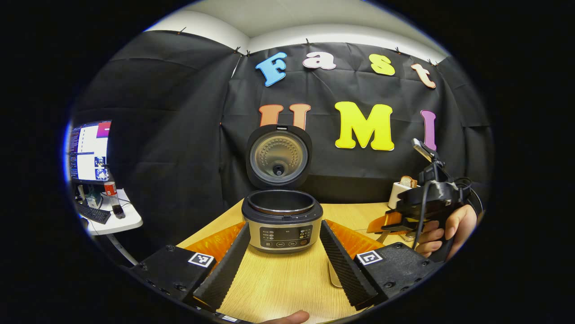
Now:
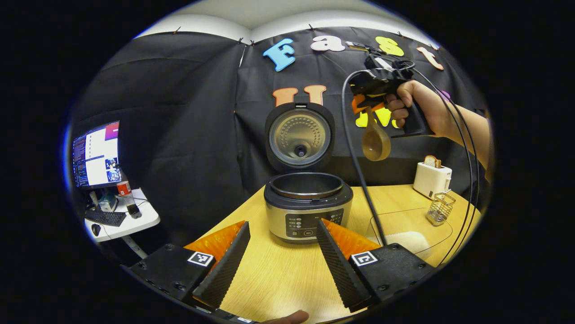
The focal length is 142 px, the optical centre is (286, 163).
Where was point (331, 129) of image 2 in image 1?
[309, 151]
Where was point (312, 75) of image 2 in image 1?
[299, 93]
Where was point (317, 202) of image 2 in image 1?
[288, 218]
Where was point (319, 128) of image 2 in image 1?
[297, 149]
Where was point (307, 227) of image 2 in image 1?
[279, 239]
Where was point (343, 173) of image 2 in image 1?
[319, 190]
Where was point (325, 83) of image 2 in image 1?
[310, 102]
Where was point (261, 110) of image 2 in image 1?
[246, 125]
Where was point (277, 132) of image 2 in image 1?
[258, 151]
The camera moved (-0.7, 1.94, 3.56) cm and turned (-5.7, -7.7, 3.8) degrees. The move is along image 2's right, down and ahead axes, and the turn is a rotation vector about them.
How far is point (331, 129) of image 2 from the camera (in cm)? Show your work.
Match in image 1: (309, 151)
Lens distortion: too large to triangulate
Depth ≈ 38.6 cm
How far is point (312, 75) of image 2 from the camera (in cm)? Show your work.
Match in image 1: (299, 93)
Lens distortion: too large to triangulate
Depth ≈ 66.1 cm
